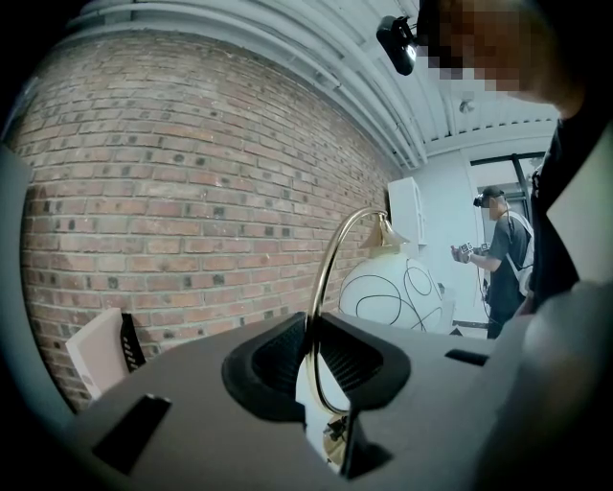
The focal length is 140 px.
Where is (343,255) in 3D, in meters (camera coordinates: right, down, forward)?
(0.216, 0.073, 0.873)

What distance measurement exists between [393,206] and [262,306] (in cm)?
141.2

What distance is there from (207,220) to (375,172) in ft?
4.80

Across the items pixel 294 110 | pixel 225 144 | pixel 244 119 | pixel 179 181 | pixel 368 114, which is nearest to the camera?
pixel 179 181

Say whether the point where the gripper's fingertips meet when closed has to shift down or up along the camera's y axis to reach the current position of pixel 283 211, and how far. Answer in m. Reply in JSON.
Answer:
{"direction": "up", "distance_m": 0.194}

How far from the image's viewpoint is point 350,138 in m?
1.01

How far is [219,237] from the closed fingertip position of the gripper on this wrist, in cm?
46.7

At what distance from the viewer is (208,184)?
1.383 ft

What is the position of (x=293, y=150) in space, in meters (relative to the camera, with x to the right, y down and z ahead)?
(-0.075, -0.473, 0.654)

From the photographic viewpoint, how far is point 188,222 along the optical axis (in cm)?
38.4

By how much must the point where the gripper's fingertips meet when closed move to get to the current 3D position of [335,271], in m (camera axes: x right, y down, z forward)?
(0.151, 0.111, 0.712)

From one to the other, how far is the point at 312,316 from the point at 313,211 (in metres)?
0.66

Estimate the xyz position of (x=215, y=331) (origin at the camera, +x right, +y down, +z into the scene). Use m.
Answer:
(-0.327, 0.312, 0.416)

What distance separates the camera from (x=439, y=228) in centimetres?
164.8

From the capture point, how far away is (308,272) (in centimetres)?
69.3

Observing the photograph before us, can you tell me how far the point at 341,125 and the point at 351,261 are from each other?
1070mm

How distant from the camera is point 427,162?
1.71 meters

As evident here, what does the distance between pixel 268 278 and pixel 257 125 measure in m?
0.68

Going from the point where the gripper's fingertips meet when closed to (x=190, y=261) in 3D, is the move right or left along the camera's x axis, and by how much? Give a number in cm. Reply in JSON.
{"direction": "left", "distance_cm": 38.5}

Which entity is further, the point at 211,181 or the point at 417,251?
the point at 417,251

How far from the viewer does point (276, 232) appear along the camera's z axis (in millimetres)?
591

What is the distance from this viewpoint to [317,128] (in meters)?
0.77

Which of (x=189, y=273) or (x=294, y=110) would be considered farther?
(x=294, y=110)

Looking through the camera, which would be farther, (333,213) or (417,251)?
(417,251)

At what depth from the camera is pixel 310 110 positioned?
2.446 feet

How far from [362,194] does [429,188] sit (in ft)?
5.33

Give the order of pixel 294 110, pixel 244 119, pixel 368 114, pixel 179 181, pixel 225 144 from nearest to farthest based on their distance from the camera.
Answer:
pixel 179 181 → pixel 225 144 → pixel 244 119 → pixel 294 110 → pixel 368 114
